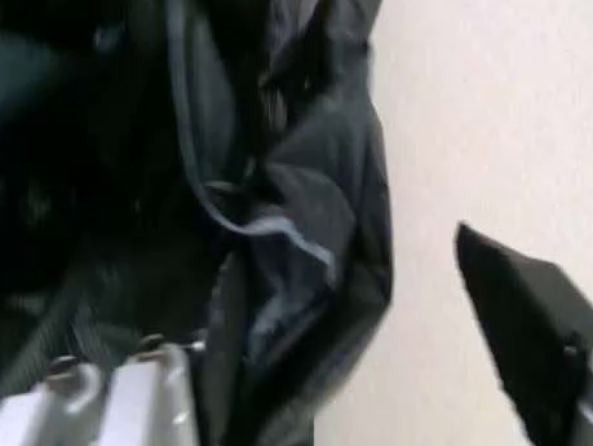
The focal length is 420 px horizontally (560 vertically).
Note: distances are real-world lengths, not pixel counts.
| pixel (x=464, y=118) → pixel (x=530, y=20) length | 0.062 m |
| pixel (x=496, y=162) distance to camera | 0.270 m |
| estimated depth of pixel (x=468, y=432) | 0.285 m |
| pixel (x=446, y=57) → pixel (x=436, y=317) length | 0.126 m |
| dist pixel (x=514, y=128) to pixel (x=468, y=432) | 0.159 m |
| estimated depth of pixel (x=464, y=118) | 0.266 m |
